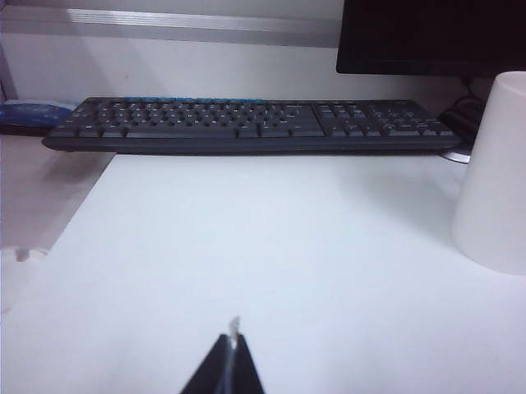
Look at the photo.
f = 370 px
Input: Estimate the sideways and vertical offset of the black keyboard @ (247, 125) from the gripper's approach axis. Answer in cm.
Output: Left: 1.9 centimeters, down: 5.2 centimeters.
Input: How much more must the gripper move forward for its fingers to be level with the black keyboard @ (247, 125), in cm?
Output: Roughly 34.2 centimeters.
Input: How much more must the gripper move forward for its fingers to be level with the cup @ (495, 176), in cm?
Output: Roughly 15.8 centimeters.
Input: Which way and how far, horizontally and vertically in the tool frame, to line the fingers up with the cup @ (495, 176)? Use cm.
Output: Right: 15.5 centimeters, down: 2.7 centimeters.
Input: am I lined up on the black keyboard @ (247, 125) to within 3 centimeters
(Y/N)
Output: N.
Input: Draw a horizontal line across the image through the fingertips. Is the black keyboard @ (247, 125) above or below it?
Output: Above.
